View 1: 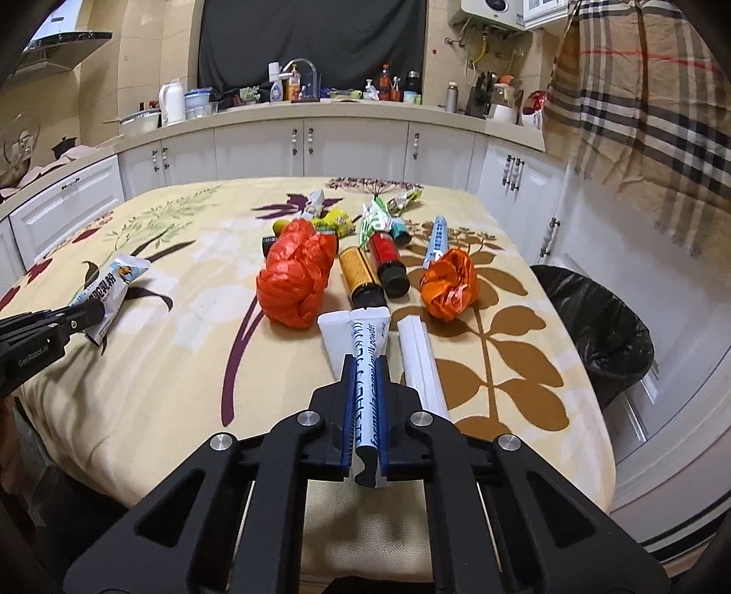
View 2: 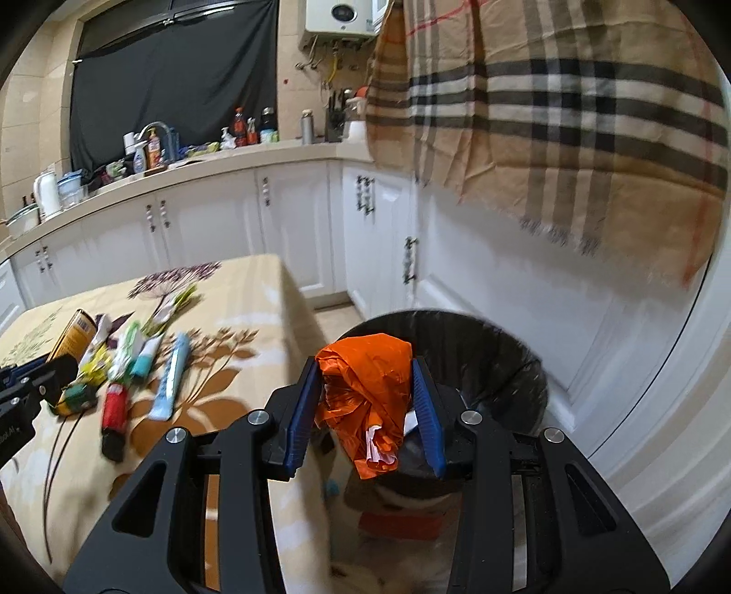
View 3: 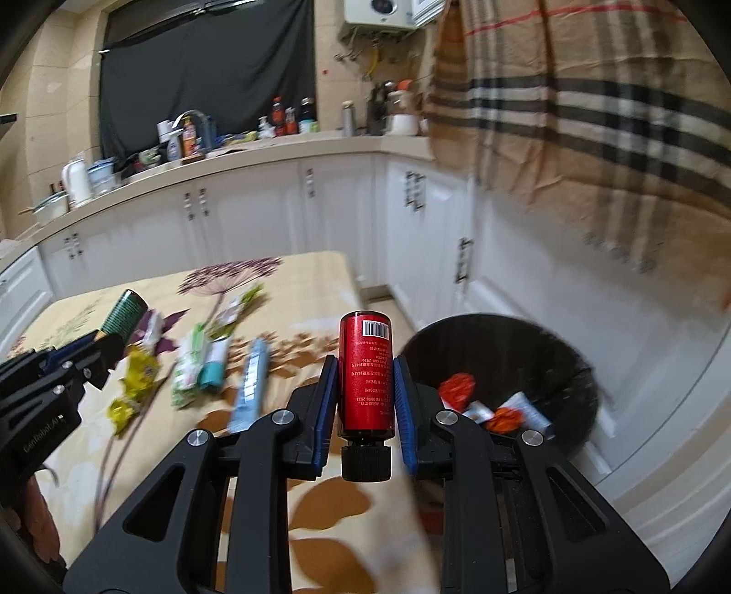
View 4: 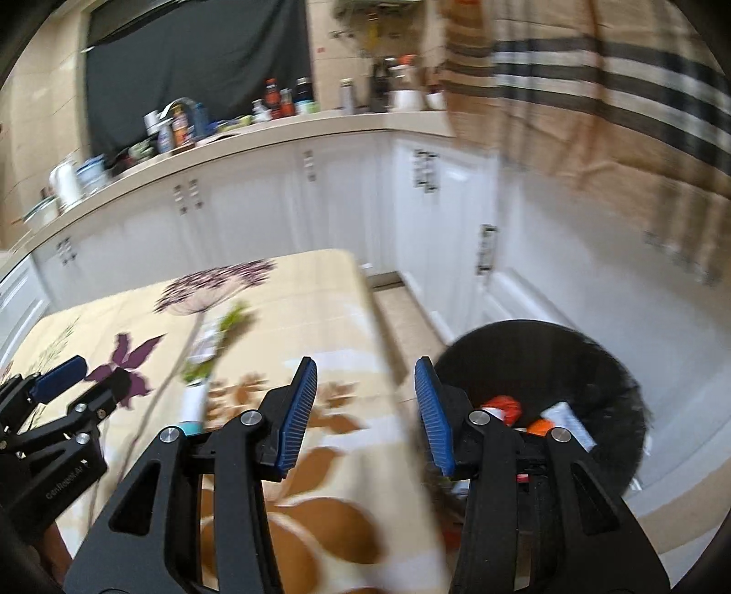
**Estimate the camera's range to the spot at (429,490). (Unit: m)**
0.132 meters

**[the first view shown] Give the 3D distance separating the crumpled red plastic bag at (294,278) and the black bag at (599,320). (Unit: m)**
0.536 meters

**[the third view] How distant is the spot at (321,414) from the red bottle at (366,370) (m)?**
0.029 meters

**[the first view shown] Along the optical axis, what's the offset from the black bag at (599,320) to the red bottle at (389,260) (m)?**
-0.180 meters

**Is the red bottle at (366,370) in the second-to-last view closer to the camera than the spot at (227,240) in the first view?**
Yes

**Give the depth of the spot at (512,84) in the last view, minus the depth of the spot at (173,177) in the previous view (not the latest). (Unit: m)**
-0.559 meters

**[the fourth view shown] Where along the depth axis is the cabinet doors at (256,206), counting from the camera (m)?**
0.965 meters

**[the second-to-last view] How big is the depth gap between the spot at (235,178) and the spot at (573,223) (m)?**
0.663 meters

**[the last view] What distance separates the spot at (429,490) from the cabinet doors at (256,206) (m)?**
1.047 meters

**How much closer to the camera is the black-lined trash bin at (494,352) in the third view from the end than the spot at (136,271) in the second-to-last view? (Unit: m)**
0.601 meters

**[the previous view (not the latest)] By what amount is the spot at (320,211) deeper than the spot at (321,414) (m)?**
1.030 meters

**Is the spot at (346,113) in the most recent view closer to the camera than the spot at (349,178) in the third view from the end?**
No

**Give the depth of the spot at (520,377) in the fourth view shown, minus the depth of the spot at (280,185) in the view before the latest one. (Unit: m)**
-0.678 meters

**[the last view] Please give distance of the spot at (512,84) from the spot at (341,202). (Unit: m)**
0.825 meters

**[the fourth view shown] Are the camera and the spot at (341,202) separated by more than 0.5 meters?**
Yes

